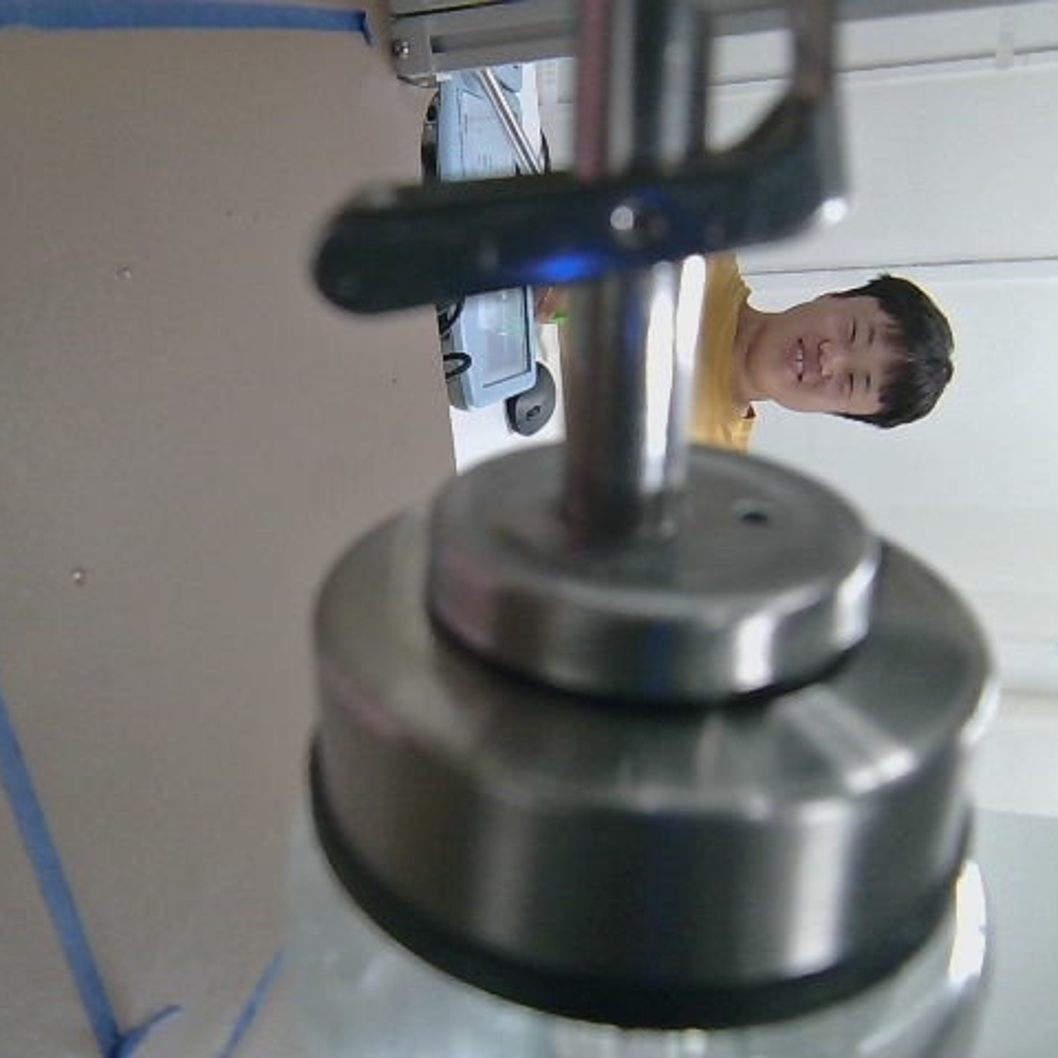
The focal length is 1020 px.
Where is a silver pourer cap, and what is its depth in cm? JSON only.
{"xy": [644, 783], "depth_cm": 13.7}
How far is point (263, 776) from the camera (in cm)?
45.3
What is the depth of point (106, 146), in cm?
34.4
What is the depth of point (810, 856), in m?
0.139
